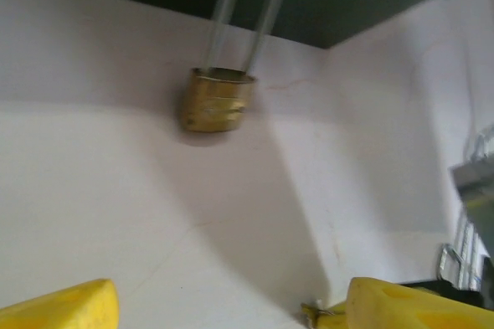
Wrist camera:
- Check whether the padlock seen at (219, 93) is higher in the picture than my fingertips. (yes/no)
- Yes
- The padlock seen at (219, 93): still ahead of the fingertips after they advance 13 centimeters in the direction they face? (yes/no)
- No
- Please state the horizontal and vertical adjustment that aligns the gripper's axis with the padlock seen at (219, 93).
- Left: 0.5 centimeters, up: 4.2 centimeters
